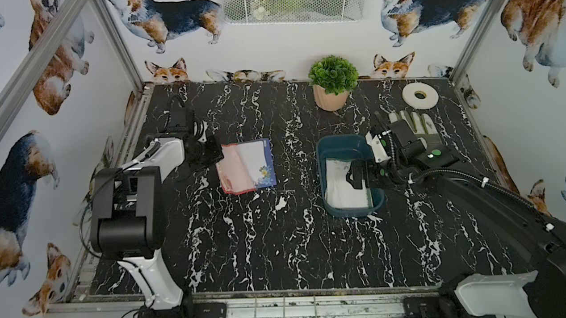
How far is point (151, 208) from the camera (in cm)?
49.6
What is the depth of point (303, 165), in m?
1.016
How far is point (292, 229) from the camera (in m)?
0.892
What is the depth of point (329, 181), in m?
0.964
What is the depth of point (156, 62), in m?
1.206
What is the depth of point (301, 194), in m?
0.956
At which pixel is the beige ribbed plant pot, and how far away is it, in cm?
(325, 100), 109.9 cm
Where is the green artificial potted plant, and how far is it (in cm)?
(335, 74), 101.8 cm
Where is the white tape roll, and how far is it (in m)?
(417, 96), 1.182 m
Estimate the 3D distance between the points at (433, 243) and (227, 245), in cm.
53.5
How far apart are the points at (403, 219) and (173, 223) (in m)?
0.623
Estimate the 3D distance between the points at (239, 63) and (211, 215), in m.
0.553
